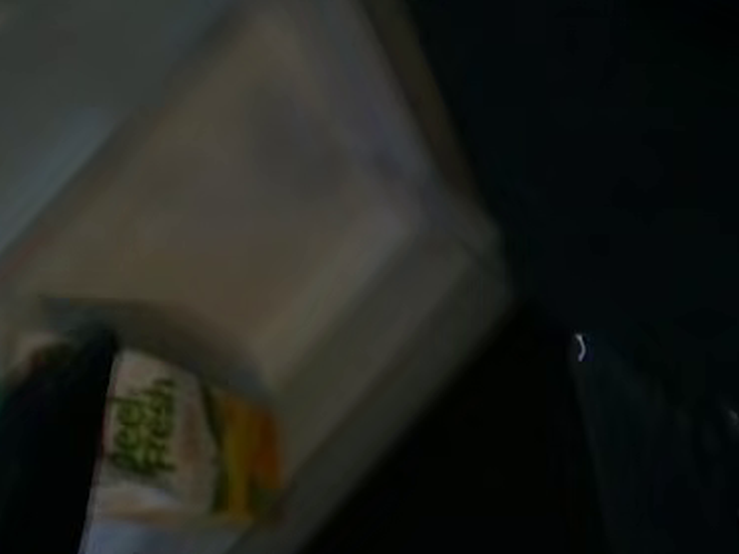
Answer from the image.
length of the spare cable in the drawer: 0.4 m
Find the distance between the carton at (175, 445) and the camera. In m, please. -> 0.441 meters
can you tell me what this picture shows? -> it's a dark, blurry close-up of a pale box-like container with a printed package at the lower left.
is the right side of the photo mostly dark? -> yes, nearly black
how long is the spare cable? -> the spare cable is 0.4 m long.
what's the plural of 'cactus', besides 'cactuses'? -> cacti
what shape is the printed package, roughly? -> boxy, roughly rectangular
